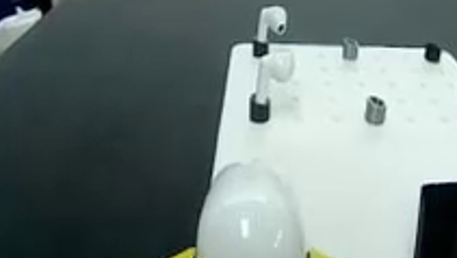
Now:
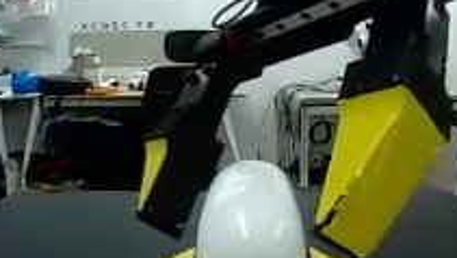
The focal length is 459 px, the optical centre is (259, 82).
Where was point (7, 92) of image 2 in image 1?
out of view
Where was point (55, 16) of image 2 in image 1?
out of view
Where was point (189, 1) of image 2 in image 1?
out of view
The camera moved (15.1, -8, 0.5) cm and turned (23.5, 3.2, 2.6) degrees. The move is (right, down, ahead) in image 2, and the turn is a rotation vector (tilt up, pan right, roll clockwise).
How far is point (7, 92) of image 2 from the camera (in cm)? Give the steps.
Match in image 1: out of view, so can't triangulate
Depth ≈ 255.3 cm
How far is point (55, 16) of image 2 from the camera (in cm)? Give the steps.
Match in image 1: out of view, so can't triangulate
Depth ≈ 302.1 cm
